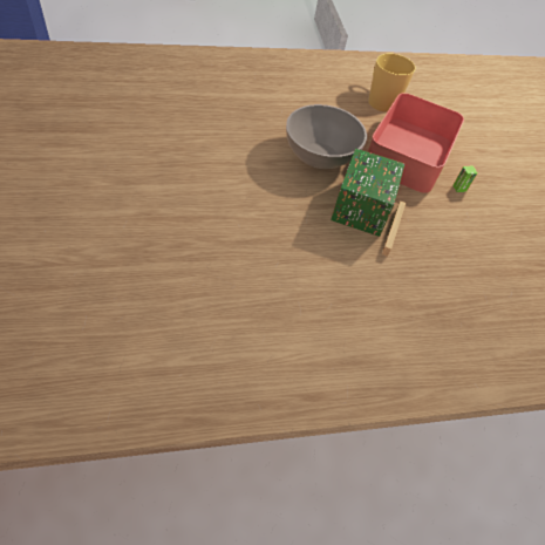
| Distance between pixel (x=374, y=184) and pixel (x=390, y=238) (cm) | 10.9 centimeters |
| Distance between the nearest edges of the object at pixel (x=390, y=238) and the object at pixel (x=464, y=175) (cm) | 15.3 centimeters |
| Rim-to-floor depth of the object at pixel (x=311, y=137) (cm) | 7.4 centimeters |
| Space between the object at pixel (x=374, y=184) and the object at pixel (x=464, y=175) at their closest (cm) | 15.7 centimeters |
